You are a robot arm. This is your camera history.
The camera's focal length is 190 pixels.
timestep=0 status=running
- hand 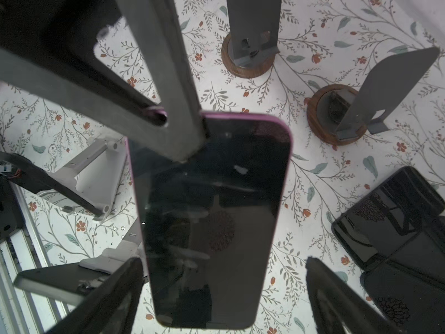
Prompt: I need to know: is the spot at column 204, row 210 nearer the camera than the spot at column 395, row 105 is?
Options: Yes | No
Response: Yes

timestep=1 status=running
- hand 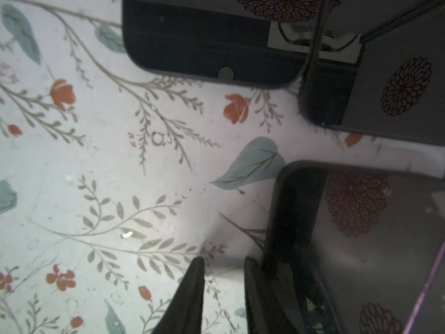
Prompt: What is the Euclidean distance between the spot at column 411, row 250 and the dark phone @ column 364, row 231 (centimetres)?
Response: 2 cm

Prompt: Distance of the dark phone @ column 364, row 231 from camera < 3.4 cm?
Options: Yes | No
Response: No

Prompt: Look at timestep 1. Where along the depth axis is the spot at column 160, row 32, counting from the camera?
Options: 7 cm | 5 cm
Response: 7 cm

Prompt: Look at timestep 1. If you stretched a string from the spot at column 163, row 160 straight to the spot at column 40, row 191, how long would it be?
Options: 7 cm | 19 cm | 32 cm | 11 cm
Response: 7 cm

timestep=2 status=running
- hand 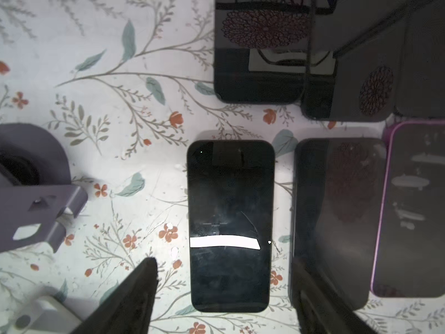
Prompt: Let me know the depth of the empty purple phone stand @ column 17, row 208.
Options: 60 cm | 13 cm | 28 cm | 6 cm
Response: 13 cm

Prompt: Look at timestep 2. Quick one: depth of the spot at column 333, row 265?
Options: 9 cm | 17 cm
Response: 17 cm

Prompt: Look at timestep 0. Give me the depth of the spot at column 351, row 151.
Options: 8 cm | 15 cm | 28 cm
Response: 28 cm

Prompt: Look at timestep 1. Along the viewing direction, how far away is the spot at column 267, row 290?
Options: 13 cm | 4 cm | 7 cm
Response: 7 cm

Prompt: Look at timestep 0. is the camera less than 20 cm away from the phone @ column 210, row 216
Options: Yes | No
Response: Yes

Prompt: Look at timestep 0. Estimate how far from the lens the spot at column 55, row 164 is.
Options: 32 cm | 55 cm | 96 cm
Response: 32 cm

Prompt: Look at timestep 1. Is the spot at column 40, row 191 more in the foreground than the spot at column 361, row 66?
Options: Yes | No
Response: No

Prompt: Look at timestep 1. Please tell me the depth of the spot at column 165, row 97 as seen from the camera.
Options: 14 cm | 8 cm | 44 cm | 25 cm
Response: 8 cm

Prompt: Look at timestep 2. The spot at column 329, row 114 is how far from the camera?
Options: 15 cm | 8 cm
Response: 15 cm

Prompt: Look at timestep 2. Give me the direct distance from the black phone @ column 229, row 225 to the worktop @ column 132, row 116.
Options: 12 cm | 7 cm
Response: 12 cm

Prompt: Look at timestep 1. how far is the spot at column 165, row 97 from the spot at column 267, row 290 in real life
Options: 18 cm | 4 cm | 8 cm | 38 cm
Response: 8 cm

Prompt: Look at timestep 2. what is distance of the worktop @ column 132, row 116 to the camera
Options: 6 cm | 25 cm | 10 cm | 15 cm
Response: 15 cm

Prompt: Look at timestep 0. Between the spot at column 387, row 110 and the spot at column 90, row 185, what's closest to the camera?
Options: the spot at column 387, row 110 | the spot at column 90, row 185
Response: the spot at column 387, row 110

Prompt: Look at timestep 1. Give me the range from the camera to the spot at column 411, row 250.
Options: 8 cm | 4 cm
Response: 8 cm

